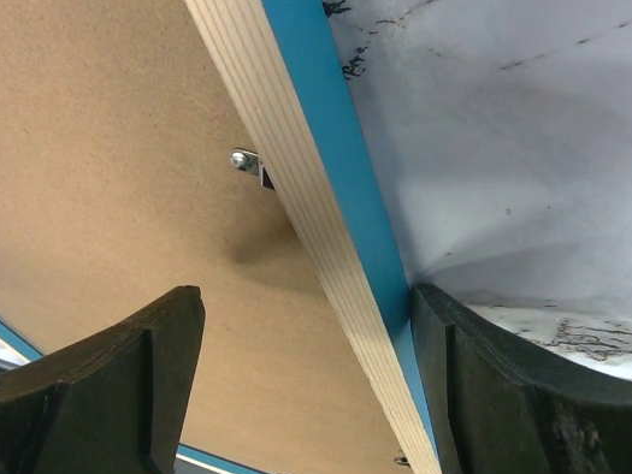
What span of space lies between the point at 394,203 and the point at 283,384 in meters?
0.141

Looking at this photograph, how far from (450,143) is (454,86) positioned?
0.56 inches

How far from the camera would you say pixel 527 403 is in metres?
0.064

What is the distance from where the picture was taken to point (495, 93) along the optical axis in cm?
9.3

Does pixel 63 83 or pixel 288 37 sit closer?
pixel 288 37

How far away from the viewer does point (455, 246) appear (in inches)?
5.05

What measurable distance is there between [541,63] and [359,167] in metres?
0.045

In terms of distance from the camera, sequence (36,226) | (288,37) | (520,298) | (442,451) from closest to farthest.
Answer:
(288,37)
(442,451)
(520,298)
(36,226)

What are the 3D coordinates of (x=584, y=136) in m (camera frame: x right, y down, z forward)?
(0.054, -0.020, 0.092)

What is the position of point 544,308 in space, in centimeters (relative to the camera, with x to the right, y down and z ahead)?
(6.5, 2.0, 13.3)

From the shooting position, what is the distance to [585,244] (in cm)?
11.1

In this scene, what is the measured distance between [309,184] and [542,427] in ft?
0.221

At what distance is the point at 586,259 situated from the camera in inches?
4.50

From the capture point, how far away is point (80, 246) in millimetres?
211

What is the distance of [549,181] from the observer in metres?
0.103

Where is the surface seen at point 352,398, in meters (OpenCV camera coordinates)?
(0.017, 0.074, 0.216)

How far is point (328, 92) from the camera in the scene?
0.100m

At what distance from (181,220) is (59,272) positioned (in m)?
0.117

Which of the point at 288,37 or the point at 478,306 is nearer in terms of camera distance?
the point at 288,37

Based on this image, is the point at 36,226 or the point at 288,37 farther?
the point at 36,226

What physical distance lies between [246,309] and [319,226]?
0.088 metres

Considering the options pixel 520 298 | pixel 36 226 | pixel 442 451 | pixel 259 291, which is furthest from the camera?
pixel 36 226

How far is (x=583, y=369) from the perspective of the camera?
79mm
